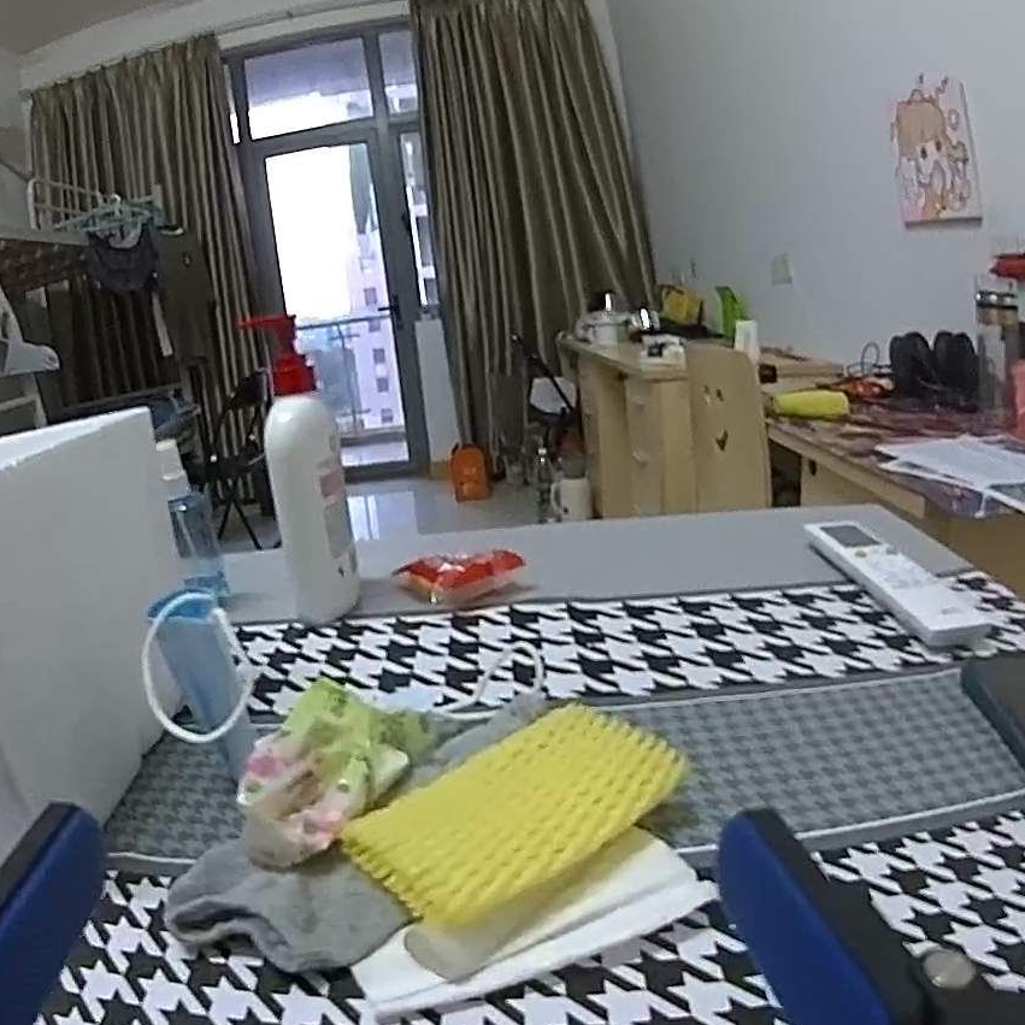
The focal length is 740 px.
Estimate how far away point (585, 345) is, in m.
2.75
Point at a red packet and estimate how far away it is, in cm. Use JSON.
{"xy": [458, 572], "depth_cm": 47.6}
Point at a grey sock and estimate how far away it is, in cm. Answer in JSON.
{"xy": [277, 895], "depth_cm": 23.3}
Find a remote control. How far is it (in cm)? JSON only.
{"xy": [897, 582], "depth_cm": 38.0}
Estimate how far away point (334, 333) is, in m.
3.95
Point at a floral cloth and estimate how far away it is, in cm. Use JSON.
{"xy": [325, 769], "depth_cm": 26.6}
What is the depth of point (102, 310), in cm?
372.5
